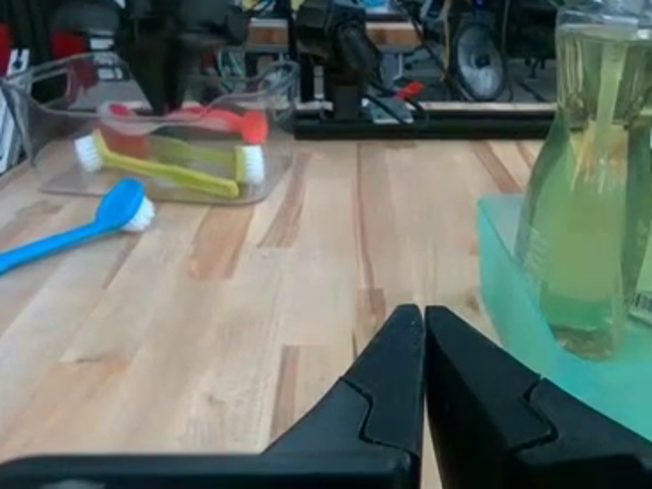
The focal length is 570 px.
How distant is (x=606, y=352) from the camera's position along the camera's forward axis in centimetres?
32.2

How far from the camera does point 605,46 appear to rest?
0.259 meters

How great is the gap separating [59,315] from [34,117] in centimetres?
24.1

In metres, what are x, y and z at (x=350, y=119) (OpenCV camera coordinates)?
(0.033, -0.159, 0.732)

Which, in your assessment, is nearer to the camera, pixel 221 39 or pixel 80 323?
pixel 80 323

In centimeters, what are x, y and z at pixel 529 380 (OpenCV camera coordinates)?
(2.6, 1.8, 7.2)

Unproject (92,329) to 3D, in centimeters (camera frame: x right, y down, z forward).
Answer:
(-14.8, 5.4, 38.4)

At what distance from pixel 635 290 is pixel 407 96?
1.666 ft

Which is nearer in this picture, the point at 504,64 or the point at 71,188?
the point at 71,188

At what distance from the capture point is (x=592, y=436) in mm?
58

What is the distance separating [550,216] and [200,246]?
28.6 cm

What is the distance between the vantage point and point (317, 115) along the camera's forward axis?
752 millimetres

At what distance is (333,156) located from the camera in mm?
673

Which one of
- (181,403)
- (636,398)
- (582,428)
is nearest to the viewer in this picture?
(582,428)

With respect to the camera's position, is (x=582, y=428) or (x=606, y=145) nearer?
(x=582, y=428)

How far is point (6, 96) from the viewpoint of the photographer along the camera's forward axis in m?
0.576

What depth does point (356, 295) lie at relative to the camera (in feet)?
1.349

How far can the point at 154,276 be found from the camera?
0.441m

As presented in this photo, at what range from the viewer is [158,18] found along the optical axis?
0.520 meters

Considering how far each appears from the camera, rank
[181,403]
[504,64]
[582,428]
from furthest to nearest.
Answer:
[504,64] > [181,403] > [582,428]

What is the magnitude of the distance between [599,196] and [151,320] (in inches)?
11.30

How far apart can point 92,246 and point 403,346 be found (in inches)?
17.63

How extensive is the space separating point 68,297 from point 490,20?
16.351 ft
